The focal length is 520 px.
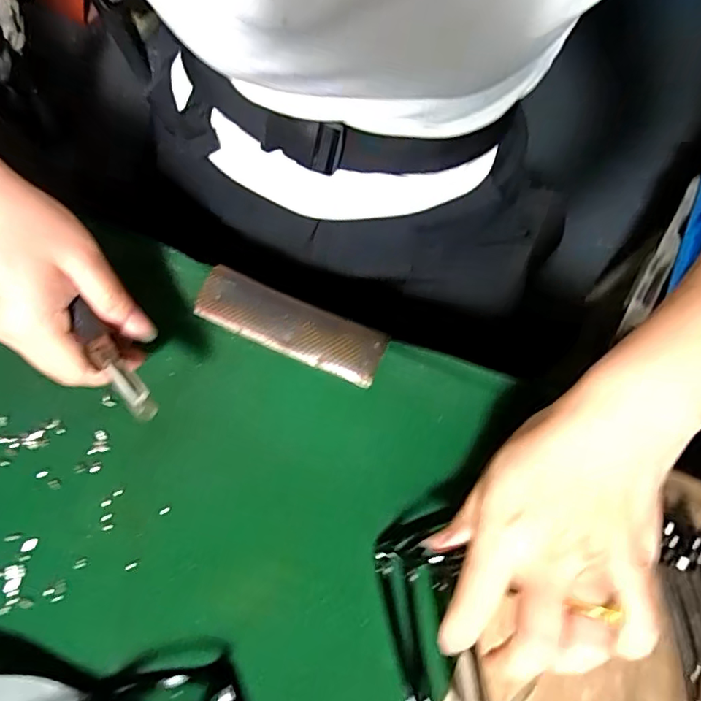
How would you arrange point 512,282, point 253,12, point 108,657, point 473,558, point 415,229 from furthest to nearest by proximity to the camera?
point 512,282 → point 415,229 → point 108,657 → point 473,558 → point 253,12

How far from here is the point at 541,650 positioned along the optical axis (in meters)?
0.218

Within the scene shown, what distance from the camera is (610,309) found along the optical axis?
1008 mm

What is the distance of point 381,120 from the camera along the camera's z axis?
1.084 ft

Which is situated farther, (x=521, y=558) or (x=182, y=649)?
(x=182, y=649)

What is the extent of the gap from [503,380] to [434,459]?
6.3 cm

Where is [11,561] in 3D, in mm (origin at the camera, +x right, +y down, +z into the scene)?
(-192, 120, 276)

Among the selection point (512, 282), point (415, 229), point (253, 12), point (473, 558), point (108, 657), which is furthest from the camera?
point (512, 282)

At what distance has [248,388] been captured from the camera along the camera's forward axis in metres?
0.313

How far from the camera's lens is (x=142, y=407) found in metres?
0.234

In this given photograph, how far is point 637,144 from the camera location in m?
1.212

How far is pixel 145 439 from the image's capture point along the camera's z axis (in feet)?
0.978

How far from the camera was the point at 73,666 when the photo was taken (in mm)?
266

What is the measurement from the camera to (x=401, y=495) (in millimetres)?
306

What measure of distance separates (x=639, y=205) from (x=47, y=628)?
1.310m

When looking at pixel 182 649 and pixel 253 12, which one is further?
pixel 182 649

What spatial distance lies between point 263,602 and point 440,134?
1.008ft

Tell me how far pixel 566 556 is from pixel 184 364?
0.226 metres

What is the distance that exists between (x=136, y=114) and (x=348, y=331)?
124.8 centimetres

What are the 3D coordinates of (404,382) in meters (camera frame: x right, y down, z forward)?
(0.031, 0.020, 0.321)

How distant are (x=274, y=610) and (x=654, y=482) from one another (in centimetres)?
19.8

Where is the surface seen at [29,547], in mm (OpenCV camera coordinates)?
(-183, 112, 279)

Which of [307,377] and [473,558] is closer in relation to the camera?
[473,558]
